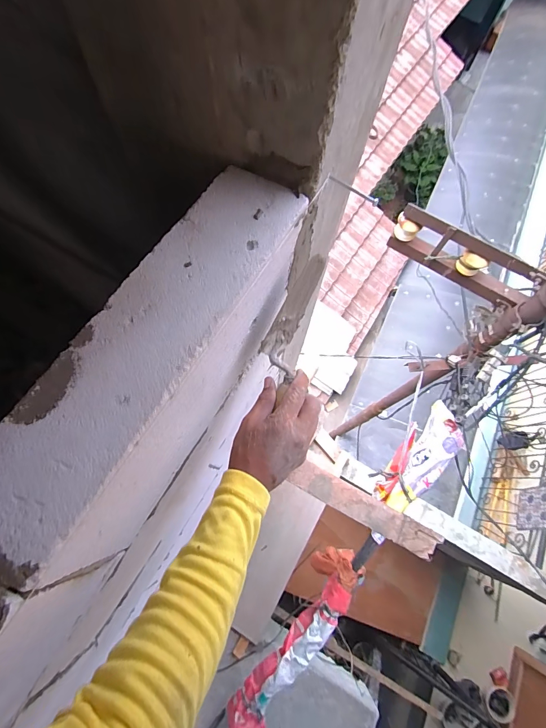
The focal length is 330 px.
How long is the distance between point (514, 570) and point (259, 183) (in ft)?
9.198

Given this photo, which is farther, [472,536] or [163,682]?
[472,536]

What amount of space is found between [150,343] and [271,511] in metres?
2.188

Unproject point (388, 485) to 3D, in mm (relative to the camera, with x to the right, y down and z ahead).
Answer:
(513, 538, 1486)

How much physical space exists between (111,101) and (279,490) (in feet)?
7.462

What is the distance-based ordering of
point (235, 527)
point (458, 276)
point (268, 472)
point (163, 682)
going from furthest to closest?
point (458, 276)
point (268, 472)
point (235, 527)
point (163, 682)

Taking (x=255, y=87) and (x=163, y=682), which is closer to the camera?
(x=163, y=682)

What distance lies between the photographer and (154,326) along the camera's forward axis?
0.296 metres

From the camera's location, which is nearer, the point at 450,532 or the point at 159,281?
the point at 159,281

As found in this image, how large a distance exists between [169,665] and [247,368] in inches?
13.51

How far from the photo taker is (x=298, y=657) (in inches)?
58.59

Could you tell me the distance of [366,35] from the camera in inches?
10.32

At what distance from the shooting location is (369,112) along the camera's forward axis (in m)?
0.384

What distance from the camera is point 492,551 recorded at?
2195 millimetres

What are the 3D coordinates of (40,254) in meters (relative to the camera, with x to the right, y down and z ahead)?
(-1.452, -0.685, 2.084)

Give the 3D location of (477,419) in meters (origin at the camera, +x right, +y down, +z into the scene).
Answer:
(0.972, 0.261, 1.588)

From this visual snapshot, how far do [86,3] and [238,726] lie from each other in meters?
2.347

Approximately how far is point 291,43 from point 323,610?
1871mm

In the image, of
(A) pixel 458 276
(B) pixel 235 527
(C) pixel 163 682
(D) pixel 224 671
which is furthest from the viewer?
(D) pixel 224 671

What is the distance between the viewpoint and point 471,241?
1.309 metres

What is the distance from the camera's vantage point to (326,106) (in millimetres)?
276

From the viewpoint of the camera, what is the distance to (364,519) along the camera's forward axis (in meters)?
1.073

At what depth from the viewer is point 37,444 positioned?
25.6cm
